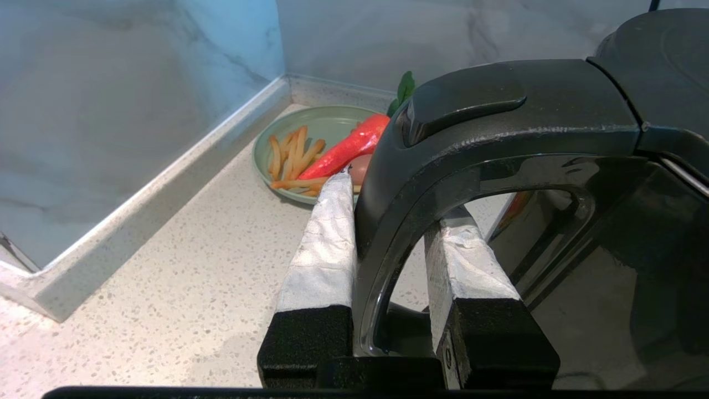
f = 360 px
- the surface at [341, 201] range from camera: 11.5 cm
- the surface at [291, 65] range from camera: 54.7 cm
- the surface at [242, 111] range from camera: 49.3 cm
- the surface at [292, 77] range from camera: 56.4 cm
